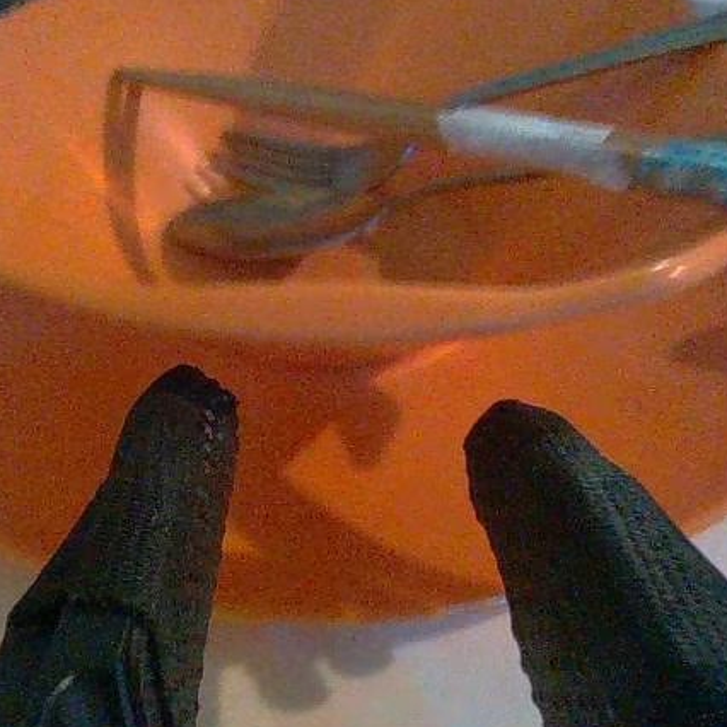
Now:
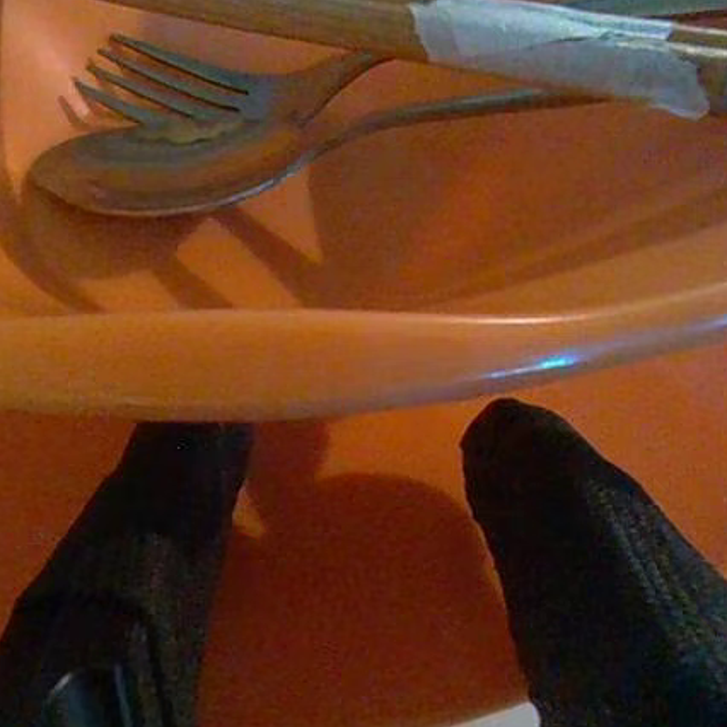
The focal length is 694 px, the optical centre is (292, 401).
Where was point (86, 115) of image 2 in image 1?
[208, 193]
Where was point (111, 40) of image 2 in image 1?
[223, 138]
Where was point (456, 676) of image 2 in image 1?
[473, 579]
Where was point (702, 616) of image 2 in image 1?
on the gripper
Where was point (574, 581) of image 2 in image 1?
on the gripper
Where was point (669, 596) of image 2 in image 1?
on the gripper
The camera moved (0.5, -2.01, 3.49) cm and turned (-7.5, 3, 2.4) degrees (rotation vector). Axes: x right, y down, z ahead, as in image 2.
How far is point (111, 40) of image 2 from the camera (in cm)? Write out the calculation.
In image 1: (223, 138)
Lens distortion: small
Corrected for the turn = (223, 138) rotated by (7.5, -3, -2.4) degrees = (167, 30)
Disparity in x = 167 − 111 = 56 px
Pixels from centre = 167 − 292 = -125 px
Depth = (focal length × move right − pixels from centre × move ahead) ÷ disparity = (694 × 0.5 − (-125) × 3.49) ÷ 56 = (347 − (-436.25)) ÷ 56 = 783.25 ÷ 56 = 14.0 cm
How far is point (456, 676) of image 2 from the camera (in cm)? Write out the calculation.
In image 1: (473, 579)
Lens distortion: small
Corrected for the turn = (473, 579) rotated by (7.5, -3, -2.4) degrees = (436, 477)
Disparity in y = 477 − 676 = -199 px
Pixels from centre = 477 − 401 = 76 px
Depth = (focal length × move down − pixels from centre × move ahead) ÷ disparity = (694 × (-2.01) − 76 × 3.49) ÷ (-199) = (-1394.94 − 265.24) ÷ (-199) = -1660.18 ÷ (-199) = 8.3 cm
